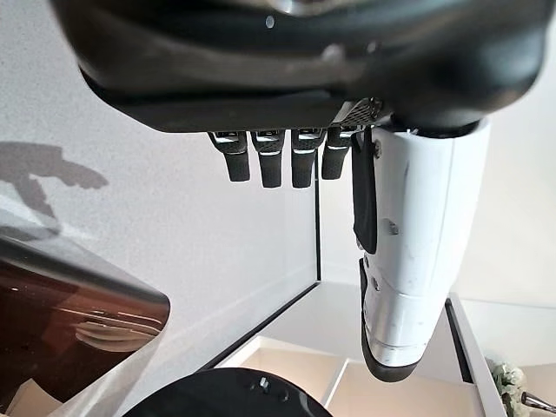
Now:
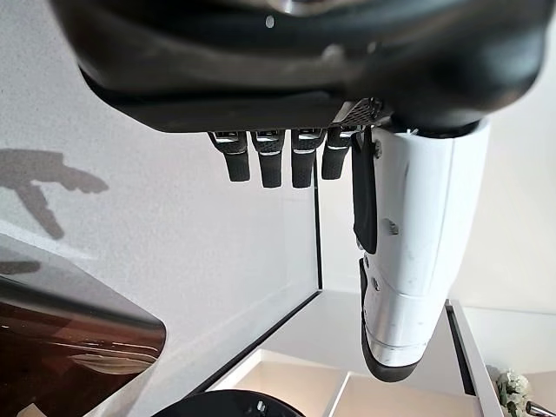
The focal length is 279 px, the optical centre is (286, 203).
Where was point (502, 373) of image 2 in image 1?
[498, 366]
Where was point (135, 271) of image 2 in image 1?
[137, 253]
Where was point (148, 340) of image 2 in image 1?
[152, 312]
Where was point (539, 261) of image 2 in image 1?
[539, 255]
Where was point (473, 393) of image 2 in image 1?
[471, 381]
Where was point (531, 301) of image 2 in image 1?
[529, 294]
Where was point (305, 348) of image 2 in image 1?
[304, 336]
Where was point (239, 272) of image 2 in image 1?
[239, 259]
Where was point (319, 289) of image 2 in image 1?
[317, 280]
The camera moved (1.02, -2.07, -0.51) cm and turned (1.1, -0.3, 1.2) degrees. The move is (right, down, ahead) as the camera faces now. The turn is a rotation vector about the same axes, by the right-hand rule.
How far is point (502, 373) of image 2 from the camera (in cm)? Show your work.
Match in image 1: (498, 366)
Lens distortion: small
Without the rotation = (498, 366) rotated by (-1.1, 0.3, -1.2) degrees = (506, 369)
Shift in x = 506 - 502 = 4 px, too small to triangulate
Depth ≈ 102.5 cm
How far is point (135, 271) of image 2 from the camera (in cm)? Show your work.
Match in image 1: (137, 253)
Lens distortion: small
Without the rotation = (137, 253) rotated by (-1.1, 0.3, -1.2) degrees = (139, 262)
Shift in y = 262 - 271 = -9 px, too small to triangulate
Depth ≈ 59.1 cm
